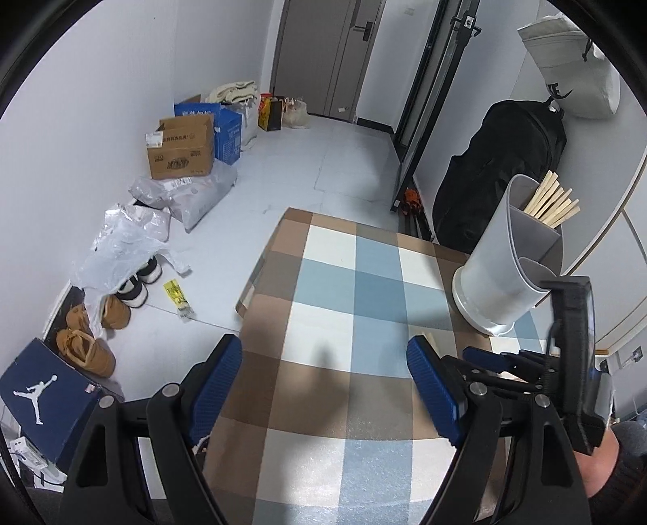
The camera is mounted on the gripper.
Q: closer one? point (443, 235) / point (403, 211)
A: point (443, 235)
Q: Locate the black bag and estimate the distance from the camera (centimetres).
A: (502, 174), 38 cm
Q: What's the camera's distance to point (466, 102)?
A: 75 cm
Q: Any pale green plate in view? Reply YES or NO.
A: NO
